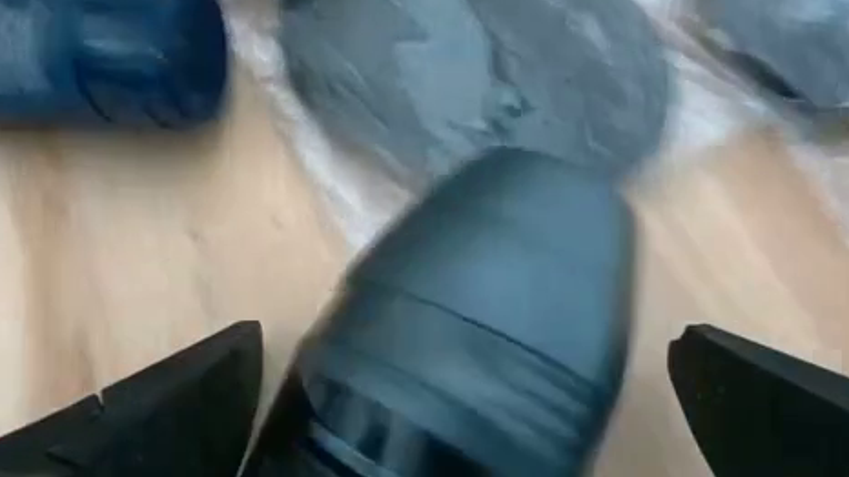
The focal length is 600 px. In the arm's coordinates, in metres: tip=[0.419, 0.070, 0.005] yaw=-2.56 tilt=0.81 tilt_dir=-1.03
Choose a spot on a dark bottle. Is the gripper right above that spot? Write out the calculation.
Dark bottle: at (460, 368)
Where the gripper would land: (465, 348)
Gap right in the picture ≈ -0.004 m
Gap up in the picture ≈ -0.010 m
Picture right, in the arm's axes = (cos(yaw), sin(yaw)) = (cos(-2.56), sin(-2.56)) = (-0.836, -0.549)
Picture up, in the arm's axes = (-sin(yaw), cos(yaw)) = (0.549, -0.836)
Move = gap right × picture right + gap up × picture up = -0.004 × (-0.836, -0.549) + (-0.010) × (0.549, -0.836) = (-0.002, 0.011) m
New position = tip + move = (0.419, 0.070) + (-0.002, 0.011) = (0.417, 0.081) m
Length of the move = √((-0.002)² + 0.011²) = 0.011 m
Lined up (within 0.02 m)? 0.011 < 0.02, so yes
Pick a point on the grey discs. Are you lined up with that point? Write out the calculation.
Grey discs: at (478, 50)
Where the gripper would land: (465, 348)
Gap right in the picture ≈ 0.005 m
Gap up in the picture ≈ 0.068 m
Picture right, in the arm's axes = (cos(yaw), sin(yaw)) = (cos(-2.56), sin(-2.56)) = (-0.836, -0.549)
Picture up, in the arm's axes = (-sin(yaw), cos(yaw)) = (0.549, -0.836)
Move = gap right × picture right + gap up × picture up = 0.005 × (-0.836, -0.549) + 0.068 × (0.549, -0.836) = (0.033, -0.060) m
New position = tip + move = (0.419, 0.070) + (0.033, -0.060) = (0.452, 0.010) m
Length of the move = √(0.033² + (-0.060)²) = 0.068 m
Lined up (within 0.02 m)? 0.068 ≥ 0.02, so no
